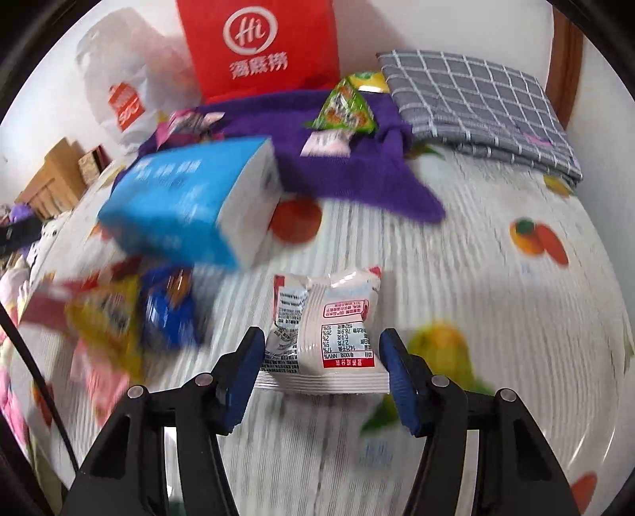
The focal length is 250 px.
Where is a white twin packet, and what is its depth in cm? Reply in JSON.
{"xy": [320, 348], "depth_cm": 10.3}
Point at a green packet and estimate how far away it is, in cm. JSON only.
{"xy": [345, 110], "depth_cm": 22.6}
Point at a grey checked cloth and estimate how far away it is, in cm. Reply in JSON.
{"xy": [490, 110], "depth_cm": 23.9}
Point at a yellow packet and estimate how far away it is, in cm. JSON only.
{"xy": [120, 328], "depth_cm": 11.2}
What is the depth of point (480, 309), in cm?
13.4
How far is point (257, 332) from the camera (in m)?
0.11
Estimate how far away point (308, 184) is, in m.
0.19
